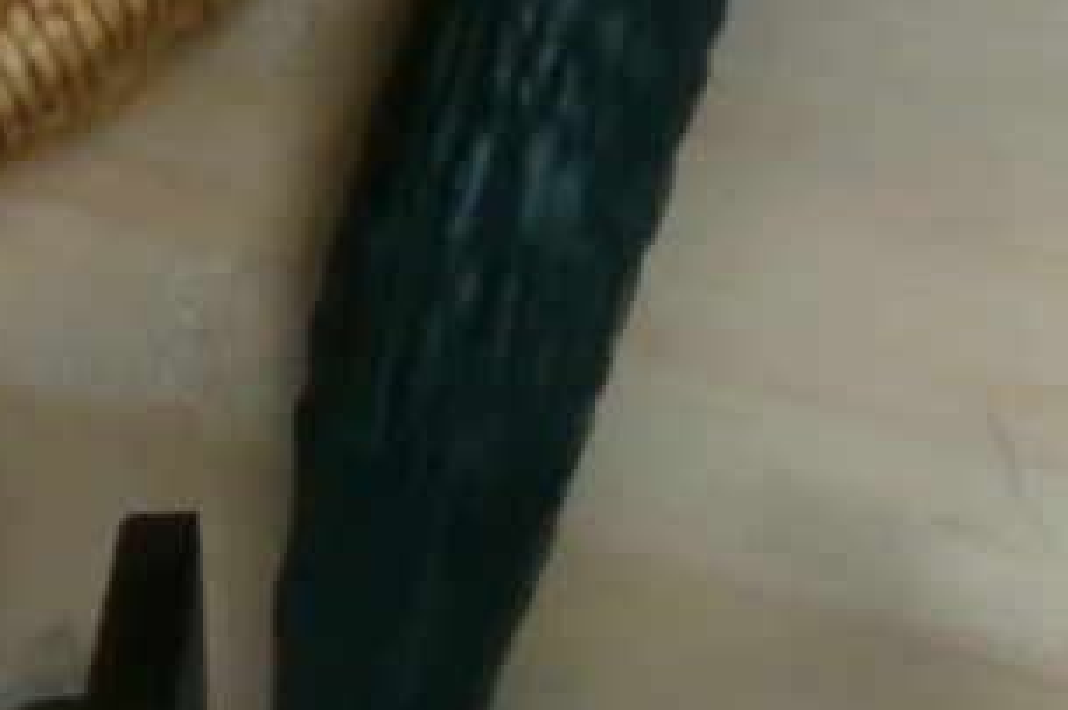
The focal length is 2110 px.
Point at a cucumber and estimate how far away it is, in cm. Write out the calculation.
Pixel: (512, 173)
Edge pixels: (391, 71), (669, 168)
Apparent span = √((669 - 391)² + (168 - 71)²) = 294 px
True span ≈ 3.3 cm
Distance from the camera = focal length · true span / apparent span = 2110 · 3.3 / 294 = 23.7 cm
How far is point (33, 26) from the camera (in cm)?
20.0
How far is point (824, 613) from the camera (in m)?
0.251
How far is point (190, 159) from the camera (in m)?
0.276
